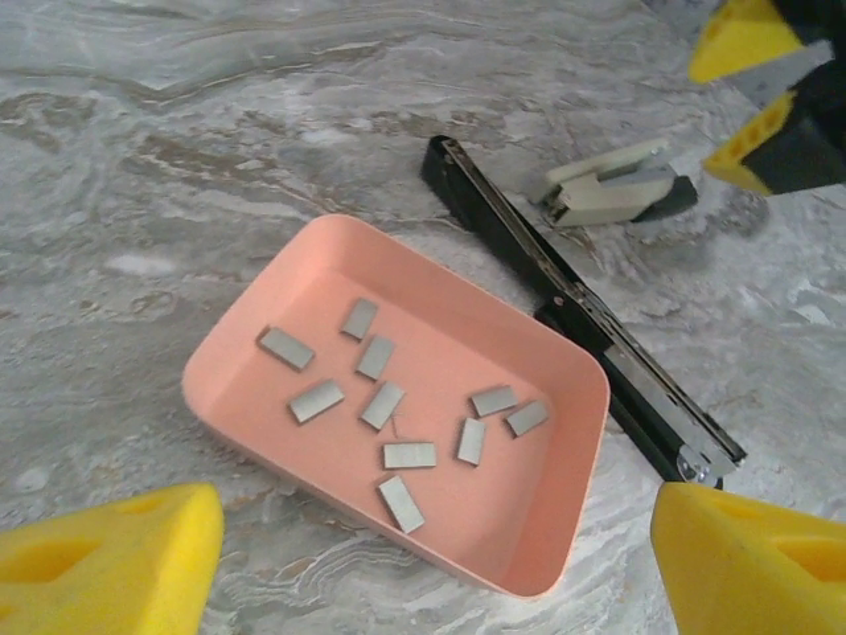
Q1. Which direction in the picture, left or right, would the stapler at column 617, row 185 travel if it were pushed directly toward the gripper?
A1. Left.

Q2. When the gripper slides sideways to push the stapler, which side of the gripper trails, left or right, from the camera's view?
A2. Left.

